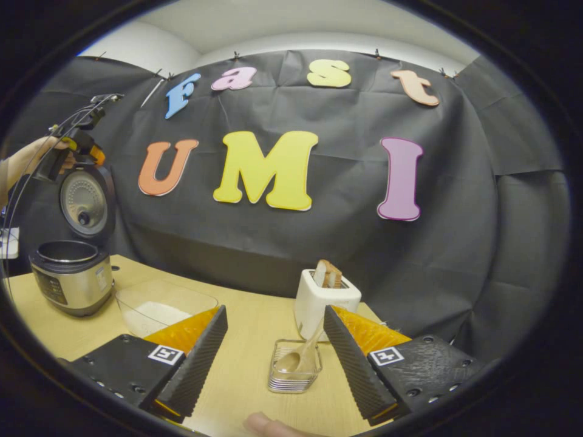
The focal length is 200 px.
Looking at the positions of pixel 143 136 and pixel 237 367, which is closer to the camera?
pixel 237 367

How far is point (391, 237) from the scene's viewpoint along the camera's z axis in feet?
1.97

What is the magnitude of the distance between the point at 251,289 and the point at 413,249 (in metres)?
0.61

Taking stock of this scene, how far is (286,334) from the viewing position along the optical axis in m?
0.43

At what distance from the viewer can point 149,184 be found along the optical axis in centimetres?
74.3

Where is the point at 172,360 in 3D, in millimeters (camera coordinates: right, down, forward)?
(-49, 66, 50)

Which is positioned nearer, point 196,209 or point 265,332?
point 265,332

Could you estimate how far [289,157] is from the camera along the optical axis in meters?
0.66

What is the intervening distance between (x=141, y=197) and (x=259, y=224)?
615 millimetres

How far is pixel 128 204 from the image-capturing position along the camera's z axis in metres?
0.74

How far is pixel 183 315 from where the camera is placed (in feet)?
1.35

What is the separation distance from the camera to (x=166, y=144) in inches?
29.97

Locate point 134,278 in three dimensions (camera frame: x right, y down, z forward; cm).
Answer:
(-60.8, 25.0, 56.3)

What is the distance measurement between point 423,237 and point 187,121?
114.3cm

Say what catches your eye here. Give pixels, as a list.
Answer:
- white toaster (326, 302)
- rice cooker (70, 280)
- small glass dish (294, 371)

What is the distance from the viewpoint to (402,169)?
560mm

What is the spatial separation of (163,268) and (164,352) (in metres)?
0.88

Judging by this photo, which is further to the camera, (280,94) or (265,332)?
(280,94)
